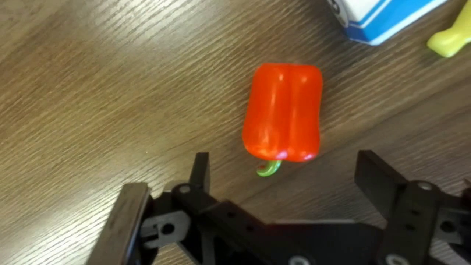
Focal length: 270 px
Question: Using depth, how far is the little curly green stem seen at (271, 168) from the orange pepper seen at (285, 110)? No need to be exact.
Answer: About 0.06 metres

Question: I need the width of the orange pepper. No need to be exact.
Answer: About 0.05 metres

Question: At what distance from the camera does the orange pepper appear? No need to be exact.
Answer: About 0.17 metres

